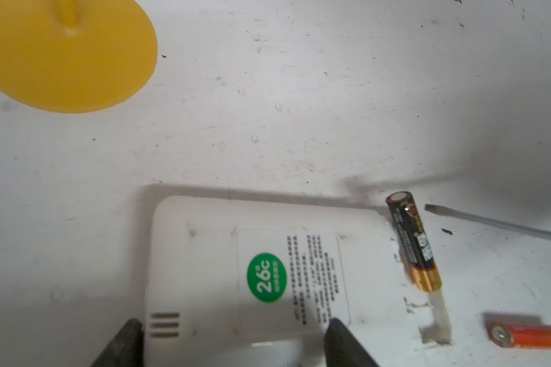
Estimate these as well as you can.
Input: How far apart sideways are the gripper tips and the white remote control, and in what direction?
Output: 13 mm right.
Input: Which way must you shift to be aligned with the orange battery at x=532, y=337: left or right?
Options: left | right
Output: right
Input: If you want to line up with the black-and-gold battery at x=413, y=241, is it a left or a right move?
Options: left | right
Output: right
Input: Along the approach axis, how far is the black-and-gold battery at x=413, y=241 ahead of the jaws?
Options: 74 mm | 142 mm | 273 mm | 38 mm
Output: 38 mm
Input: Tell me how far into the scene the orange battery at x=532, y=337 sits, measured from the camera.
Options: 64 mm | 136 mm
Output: 136 mm
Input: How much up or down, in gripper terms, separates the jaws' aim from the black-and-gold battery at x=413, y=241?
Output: 2 mm up.
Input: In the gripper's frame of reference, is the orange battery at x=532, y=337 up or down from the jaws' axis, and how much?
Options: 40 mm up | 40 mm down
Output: 40 mm down
